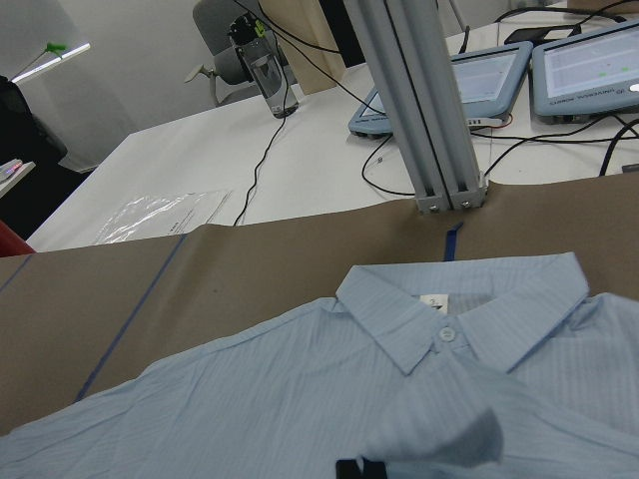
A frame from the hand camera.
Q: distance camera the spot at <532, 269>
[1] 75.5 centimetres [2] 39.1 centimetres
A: [2]
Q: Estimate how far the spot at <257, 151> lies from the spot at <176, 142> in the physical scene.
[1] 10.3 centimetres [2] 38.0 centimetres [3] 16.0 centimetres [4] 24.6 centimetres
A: [2]
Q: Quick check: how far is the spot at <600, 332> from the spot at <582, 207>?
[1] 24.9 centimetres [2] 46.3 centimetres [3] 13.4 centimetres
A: [3]
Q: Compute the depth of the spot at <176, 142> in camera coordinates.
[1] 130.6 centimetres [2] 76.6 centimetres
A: [1]
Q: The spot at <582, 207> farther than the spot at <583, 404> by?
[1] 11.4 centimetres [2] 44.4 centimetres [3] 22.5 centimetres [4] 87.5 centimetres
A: [1]
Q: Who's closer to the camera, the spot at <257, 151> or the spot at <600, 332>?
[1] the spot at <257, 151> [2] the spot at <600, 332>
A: [2]
